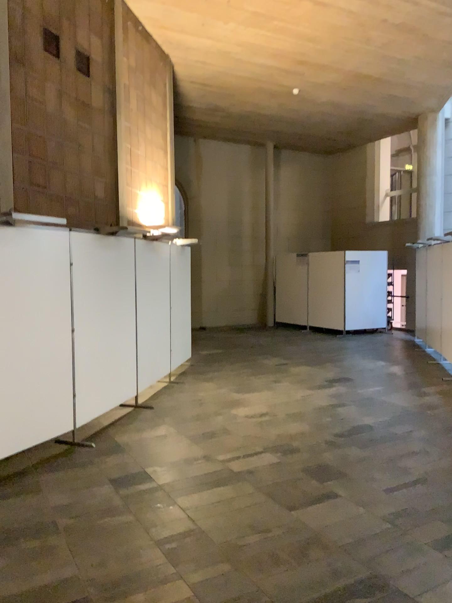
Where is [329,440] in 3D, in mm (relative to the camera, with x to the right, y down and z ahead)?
(922, 1284, 4414)

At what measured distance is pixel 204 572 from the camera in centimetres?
259

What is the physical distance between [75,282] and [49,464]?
157 centimetres

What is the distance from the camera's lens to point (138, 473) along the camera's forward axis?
3.76m

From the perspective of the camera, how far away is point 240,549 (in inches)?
110

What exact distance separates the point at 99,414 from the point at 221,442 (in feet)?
4.38

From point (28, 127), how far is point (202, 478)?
3.27m

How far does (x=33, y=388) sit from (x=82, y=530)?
1.49m

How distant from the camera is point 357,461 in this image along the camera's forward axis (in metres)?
3.96

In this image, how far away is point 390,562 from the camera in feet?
8.75

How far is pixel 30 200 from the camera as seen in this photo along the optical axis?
4.39m

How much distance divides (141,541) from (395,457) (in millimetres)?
2215

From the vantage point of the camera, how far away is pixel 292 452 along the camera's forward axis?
4.16 m

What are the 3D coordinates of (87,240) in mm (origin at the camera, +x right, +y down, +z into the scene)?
(-1307, -517, 4738)

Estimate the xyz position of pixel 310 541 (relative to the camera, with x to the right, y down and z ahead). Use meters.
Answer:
(0.49, 1.41, 2.87)

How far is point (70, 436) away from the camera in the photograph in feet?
14.7

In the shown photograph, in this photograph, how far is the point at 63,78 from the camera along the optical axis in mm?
4891
